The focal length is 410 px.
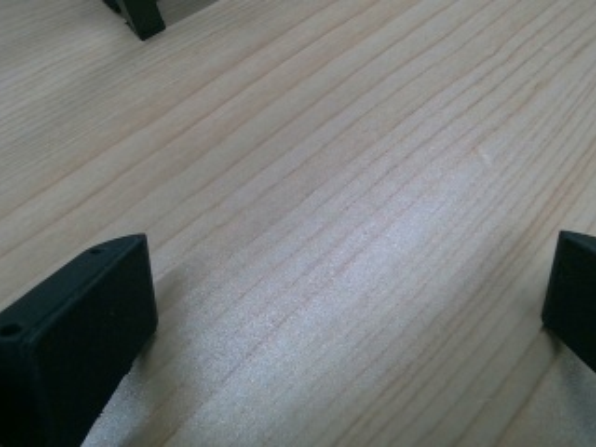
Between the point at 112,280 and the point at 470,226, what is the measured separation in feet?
0.29

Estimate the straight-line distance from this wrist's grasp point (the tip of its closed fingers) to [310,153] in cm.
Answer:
3.1

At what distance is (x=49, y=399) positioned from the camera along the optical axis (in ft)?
0.19

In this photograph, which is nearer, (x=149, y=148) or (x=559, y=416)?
(x=559, y=416)

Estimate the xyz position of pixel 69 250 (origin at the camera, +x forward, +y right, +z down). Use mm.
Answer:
(110, -62, 7)

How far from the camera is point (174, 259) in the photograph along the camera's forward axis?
0.11m

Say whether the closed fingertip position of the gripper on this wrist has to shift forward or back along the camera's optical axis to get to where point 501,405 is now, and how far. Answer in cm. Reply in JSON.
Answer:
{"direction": "back", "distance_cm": 2.4}

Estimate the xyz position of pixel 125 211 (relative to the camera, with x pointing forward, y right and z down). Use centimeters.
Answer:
(11.5, -4.9, -0.3)

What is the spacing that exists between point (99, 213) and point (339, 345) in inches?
2.99

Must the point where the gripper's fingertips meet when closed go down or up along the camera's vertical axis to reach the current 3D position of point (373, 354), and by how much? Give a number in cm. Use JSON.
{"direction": "down", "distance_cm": 2.3}

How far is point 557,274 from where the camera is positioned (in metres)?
0.08

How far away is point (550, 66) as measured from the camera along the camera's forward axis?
0.14 meters

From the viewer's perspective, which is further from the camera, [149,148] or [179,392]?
[149,148]

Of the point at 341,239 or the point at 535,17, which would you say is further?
the point at 535,17

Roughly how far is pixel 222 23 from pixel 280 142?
0.204ft

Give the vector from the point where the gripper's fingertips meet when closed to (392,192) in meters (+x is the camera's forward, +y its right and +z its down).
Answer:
(0.002, 0.015, -0.016)

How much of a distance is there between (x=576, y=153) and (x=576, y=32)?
0.06 meters

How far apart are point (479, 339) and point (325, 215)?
50 mm

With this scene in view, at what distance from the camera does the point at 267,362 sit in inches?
3.74

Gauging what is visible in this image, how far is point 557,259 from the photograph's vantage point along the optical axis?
0.08m

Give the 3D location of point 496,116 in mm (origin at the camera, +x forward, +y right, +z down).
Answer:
(127, 63, -34)

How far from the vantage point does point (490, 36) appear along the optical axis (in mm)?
145

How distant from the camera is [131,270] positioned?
7.8 centimetres

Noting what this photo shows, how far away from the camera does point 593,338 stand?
0.07 meters

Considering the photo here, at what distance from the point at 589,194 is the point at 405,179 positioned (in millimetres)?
52
